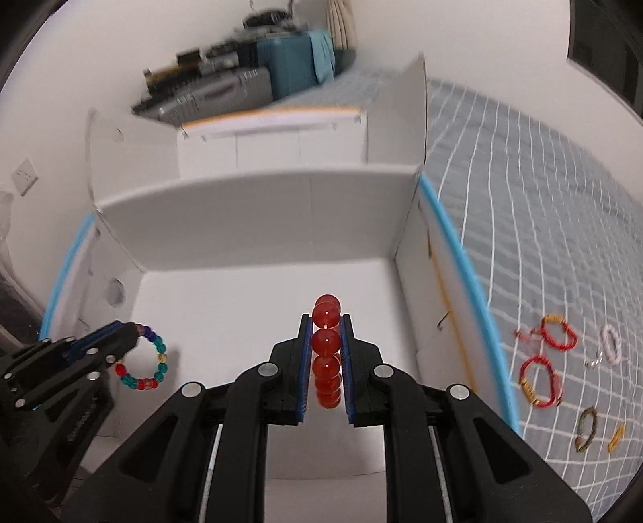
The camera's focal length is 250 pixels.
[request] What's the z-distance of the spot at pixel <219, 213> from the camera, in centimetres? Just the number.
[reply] 21.1
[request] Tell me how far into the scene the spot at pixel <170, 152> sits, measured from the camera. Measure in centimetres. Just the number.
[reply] 33.8
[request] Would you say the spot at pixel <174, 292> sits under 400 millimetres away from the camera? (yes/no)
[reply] Yes.
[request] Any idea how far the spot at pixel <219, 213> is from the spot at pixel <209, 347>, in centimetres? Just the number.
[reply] 13.2
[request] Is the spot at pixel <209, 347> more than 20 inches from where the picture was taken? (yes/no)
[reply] No.
